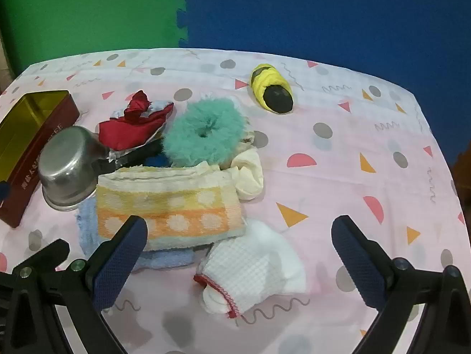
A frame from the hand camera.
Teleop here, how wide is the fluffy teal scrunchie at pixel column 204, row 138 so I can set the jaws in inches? About 3.3 inches across.
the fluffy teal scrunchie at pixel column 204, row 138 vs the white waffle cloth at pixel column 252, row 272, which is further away That would be the fluffy teal scrunchie.
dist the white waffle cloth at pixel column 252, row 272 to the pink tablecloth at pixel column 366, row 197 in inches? Looks like 6.8 inches.
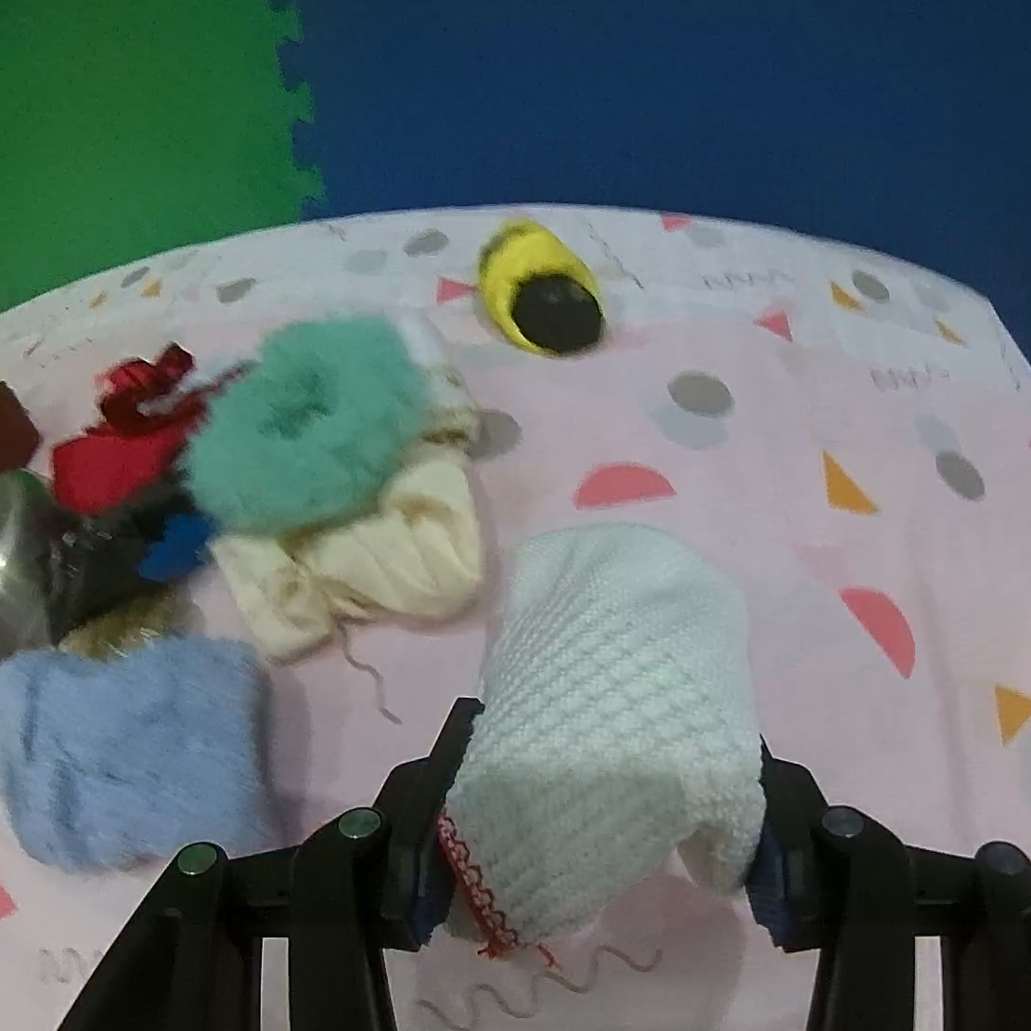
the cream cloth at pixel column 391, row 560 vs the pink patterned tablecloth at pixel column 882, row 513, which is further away That would be the pink patterned tablecloth.
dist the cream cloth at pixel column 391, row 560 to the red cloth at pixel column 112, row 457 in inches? Looks like 5.6 inches.
